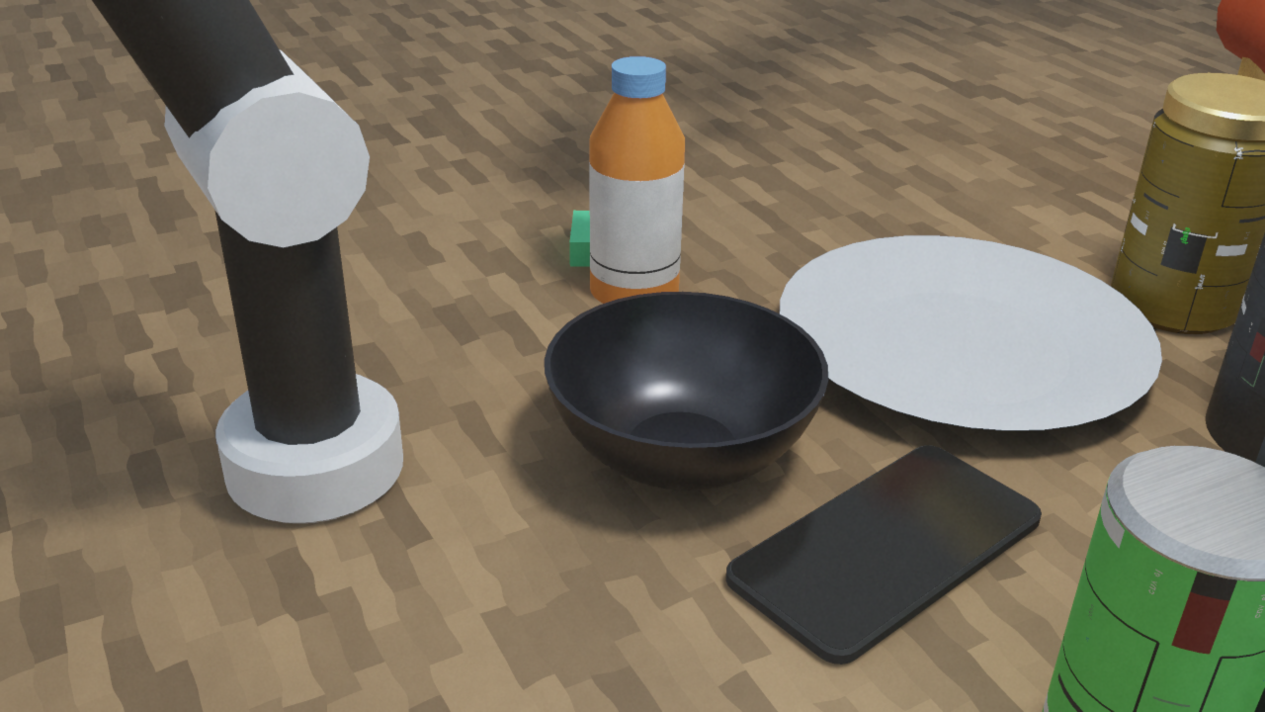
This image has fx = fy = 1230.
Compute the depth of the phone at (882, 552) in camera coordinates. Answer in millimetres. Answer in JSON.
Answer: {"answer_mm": 546}
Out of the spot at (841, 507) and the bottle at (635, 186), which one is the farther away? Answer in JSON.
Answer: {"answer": "bottle at (635, 186)"}
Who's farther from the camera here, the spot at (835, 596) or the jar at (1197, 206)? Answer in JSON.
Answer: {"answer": "jar at (1197, 206)"}
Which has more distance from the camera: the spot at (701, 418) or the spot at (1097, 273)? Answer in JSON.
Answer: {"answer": "spot at (1097, 273)"}
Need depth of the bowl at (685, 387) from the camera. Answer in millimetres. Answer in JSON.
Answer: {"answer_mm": 650}
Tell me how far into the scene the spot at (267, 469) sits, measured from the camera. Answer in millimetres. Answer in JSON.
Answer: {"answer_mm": 550}
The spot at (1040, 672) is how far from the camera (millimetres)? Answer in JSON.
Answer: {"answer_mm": 499}
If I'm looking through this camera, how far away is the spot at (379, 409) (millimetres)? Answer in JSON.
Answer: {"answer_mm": 585}
